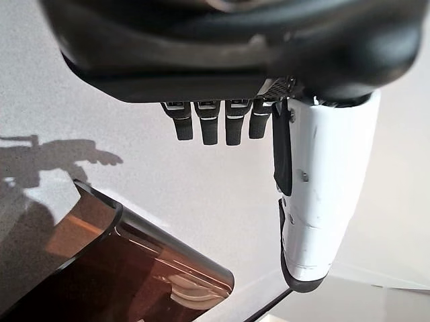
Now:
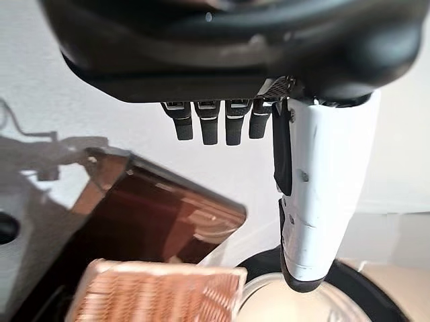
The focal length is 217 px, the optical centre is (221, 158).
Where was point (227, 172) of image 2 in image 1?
[214, 220]
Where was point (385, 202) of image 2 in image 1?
[370, 272]
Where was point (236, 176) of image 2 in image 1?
[223, 225]
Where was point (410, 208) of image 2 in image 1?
[394, 283]
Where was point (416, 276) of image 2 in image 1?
out of view
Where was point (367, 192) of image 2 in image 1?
[352, 258]
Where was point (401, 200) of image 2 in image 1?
[386, 272]
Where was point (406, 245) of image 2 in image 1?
out of view
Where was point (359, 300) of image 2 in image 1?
out of view
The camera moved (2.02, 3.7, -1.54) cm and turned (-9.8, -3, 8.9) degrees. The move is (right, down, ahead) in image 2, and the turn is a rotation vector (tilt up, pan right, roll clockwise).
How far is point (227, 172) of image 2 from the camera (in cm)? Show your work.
In image 1: (214, 220)
Lens distortion: small
Corrected for the turn = (214, 220) rotated by (9.8, 3, -8.9) degrees = (232, 181)
Disparity in y = 181 - 172 = 9 px, too small to triangulate
Depth by eye ~ 96.6 cm
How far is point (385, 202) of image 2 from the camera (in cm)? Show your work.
In image 1: (370, 272)
Lens distortion: small
Corrected for the turn = (370, 272) rotated by (9.8, 3, -8.9) degrees = (390, 208)
Disparity in y = 208 - 202 = 6 px, too small to triangulate
Depth by eye ~ 152.9 cm
